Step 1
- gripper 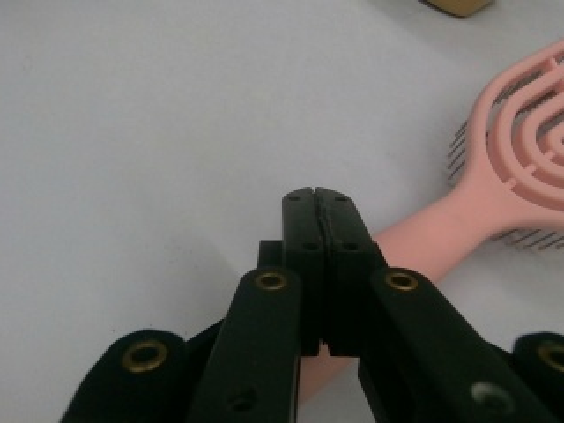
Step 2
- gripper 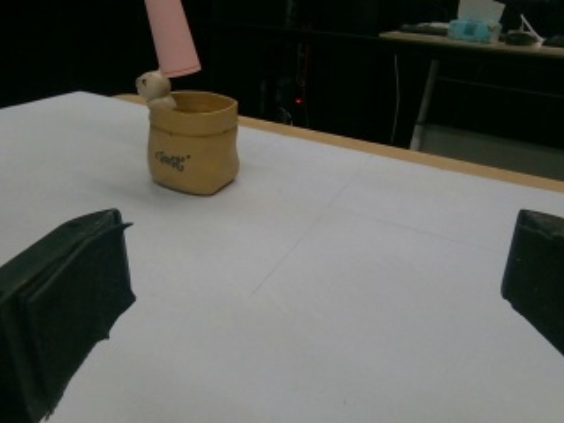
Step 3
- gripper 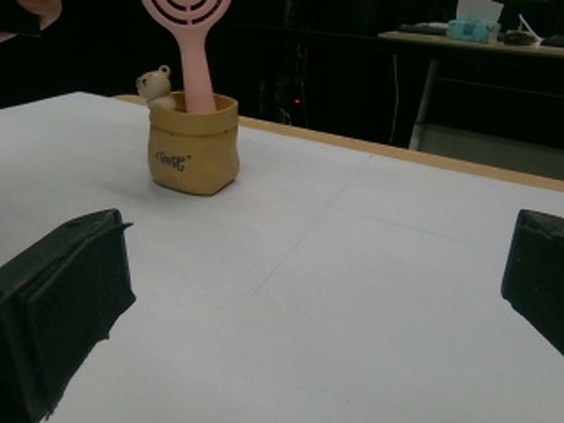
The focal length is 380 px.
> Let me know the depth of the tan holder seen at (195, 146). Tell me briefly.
The depth is 32.1 centimeters.
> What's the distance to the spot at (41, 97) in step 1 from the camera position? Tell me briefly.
Roughly 16.5 centimeters from the viewpoint.
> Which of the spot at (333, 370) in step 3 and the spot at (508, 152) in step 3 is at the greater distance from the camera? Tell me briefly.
Farther: the spot at (508, 152) in step 3
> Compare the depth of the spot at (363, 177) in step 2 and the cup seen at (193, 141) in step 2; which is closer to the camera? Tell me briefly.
I'd say the cup seen at (193, 141) in step 2.
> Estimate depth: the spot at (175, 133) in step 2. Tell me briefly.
The camera is 31.7 centimeters from the spot at (175, 133) in step 2.
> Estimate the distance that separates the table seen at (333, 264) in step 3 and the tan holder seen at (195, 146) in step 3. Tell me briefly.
Close to 15.2 centimeters.
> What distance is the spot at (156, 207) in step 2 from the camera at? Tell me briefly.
Depth: 32.6 centimeters.
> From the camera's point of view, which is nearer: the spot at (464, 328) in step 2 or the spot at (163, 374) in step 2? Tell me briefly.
Looks like the spot at (163, 374) in step 2.
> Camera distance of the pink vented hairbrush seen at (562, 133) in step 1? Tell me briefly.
About 13.1 centimeters.
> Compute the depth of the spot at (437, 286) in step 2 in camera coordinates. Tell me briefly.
That's 25.2 centimeters.
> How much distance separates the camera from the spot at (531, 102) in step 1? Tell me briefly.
The depth is 15.1 centimeters.
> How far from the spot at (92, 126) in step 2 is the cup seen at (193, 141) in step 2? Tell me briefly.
Approximately 25.2 centimeters.
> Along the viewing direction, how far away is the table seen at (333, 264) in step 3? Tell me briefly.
Looks like 26.7 centimeters.
